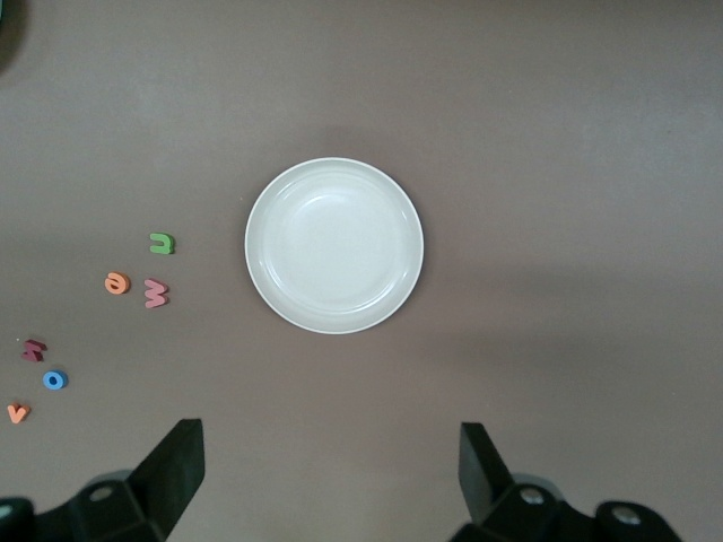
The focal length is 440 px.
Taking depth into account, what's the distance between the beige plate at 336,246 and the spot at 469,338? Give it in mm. That's roughly 195 millimetres.
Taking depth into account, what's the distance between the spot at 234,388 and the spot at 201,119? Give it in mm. That's roughly 327 millimetres.
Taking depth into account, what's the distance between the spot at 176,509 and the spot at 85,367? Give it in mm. That's roughly 523 millimetres.
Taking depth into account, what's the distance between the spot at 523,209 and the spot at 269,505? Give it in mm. That's roughly 506 millimetres.
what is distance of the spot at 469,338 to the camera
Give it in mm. 529 millimetres or so.
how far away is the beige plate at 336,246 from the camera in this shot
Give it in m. 0.506 metres or so.
